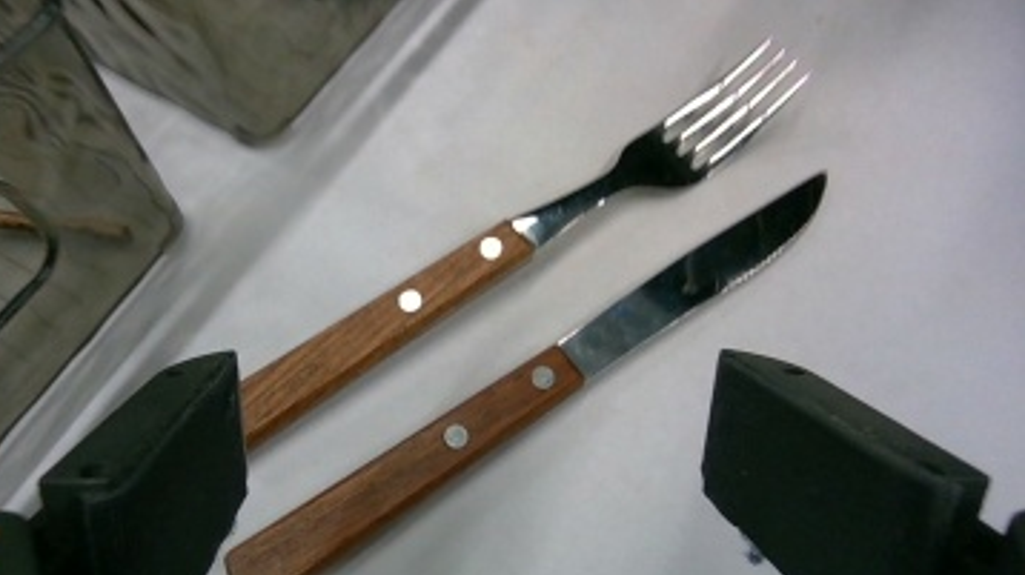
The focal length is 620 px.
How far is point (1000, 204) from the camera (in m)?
0.19
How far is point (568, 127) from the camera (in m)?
0.20
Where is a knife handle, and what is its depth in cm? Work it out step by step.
Pixel: (322, 530)
Endpoints: (388, 454), (419, 498)
Size in pixels = sqrt((419 - 388)**2 + (498 - 454)**2) = 54 px
True size ~ 1.3 cm
Distance = focal length * true size / size in pixels = 620 * 1.3 / 54 = 14.9 cm
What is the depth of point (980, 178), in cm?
19.3
